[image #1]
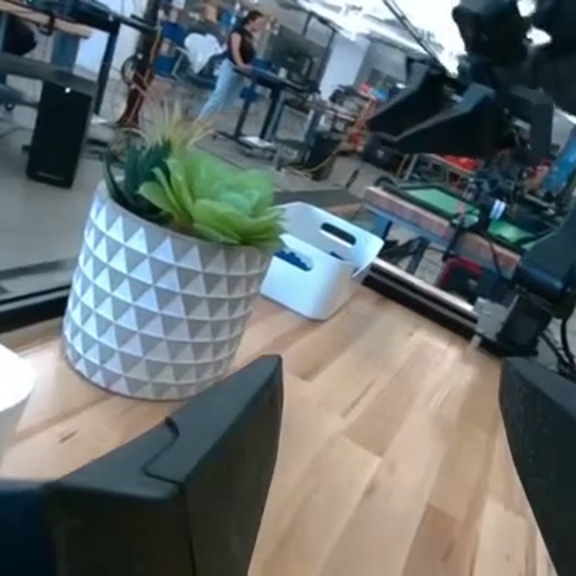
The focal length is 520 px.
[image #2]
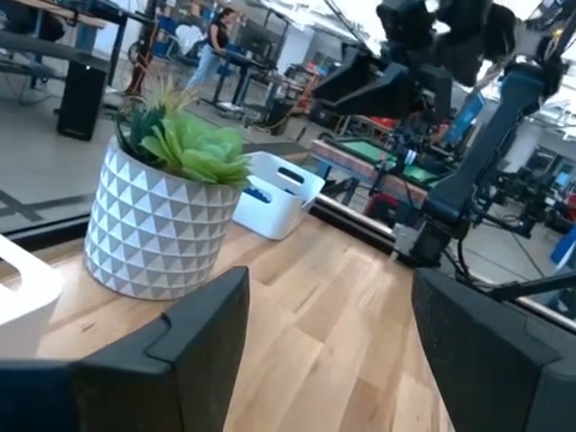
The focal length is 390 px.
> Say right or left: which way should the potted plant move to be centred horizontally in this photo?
Right.
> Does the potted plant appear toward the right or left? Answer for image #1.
Left.
